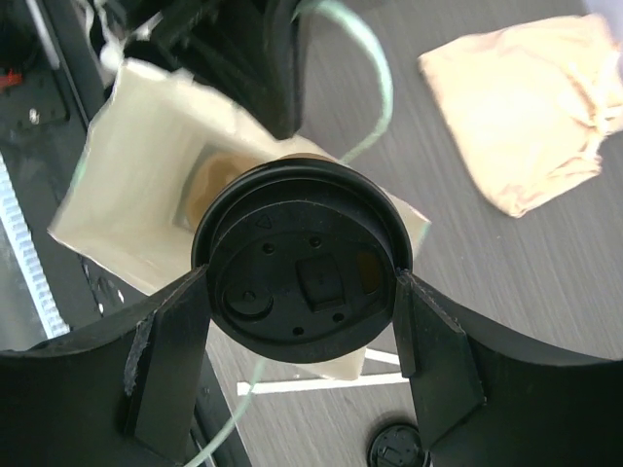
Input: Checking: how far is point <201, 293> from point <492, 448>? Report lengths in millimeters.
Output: I get 93 millimeters.
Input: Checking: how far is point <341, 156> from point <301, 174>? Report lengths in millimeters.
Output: I get 392 millimeters.
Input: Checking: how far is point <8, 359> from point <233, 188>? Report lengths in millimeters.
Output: I get 98 millimeters.
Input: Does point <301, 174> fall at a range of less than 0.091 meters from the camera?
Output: Nope
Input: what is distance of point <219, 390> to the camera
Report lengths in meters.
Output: That's 0.496 meters.
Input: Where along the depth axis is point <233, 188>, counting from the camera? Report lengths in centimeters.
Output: Its depth is about 14.0 centimeters.
